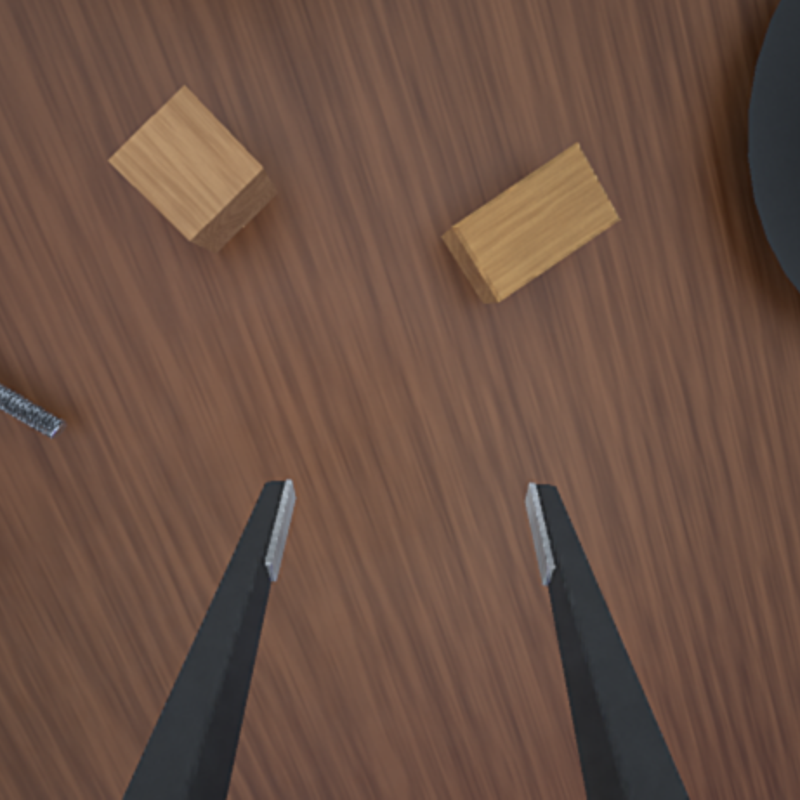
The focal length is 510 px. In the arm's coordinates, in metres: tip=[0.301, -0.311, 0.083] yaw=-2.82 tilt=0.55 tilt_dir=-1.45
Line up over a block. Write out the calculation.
Block: at (531, 226)
Where the gripper would land: (393, 441)
Error right in the picture ~ 0.048 m
Error up in the picture ~ 0.085 m
Picture right, in the arm's axes = (cos(yaw), sin(yaw)) = (cos(-2.82), sin(-2.82)) = (-0.949, -0.316)
Picture up, in the arm's axes = (-sin(yaw), cos(yaw)) = (0.316, -0.949)
Move = error right * picture right + error up * picture up = 0.048 * (-0.949, -0.316) + 0.085 * (0.316, -0.949) = (-0.019, -0.096) m
New position = tip + move = (0.301, -0.311) + (-0.019, -0.096) = (0.282, -0.407) m
Length of the move = sqrt((-0.019)**2 + (-0.096)**2) = 0.098 m
Lined up to begin with (within 0.02 m)? 0.098 >= 0.02, so no
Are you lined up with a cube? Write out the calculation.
Cube: at (195, 172)
Where the gripper would land: (393, 441)
Error right in the picture ~ -0.066 m
Error up in the picture ~ 0.097 m
Picture right, in the arm's axes = (cos(yaw), sin(yaw)) = (cos(-2.82), sin(-2.82)) = (-0.949, -0.316)
Picture up, in the arm's axes = (-sin(yaw), cos(yaw)) = (0.316, -0.949)
Move = error right * picture right + error up * picture up = -0.066 * (-0.949, -0.316) + 0.097 * (0.316, -0.949) = (0.093, -0.071) m
New position = tip + move = (0.301, -0.311) + (0.093, -0.071) = (0.394, -0.382) m
Length of the move = sqrt(0.093**2 + (-0.071)**2) = 0.117 m
Lined up (within 0.02 m)? 0.117 >= 0.02, so no
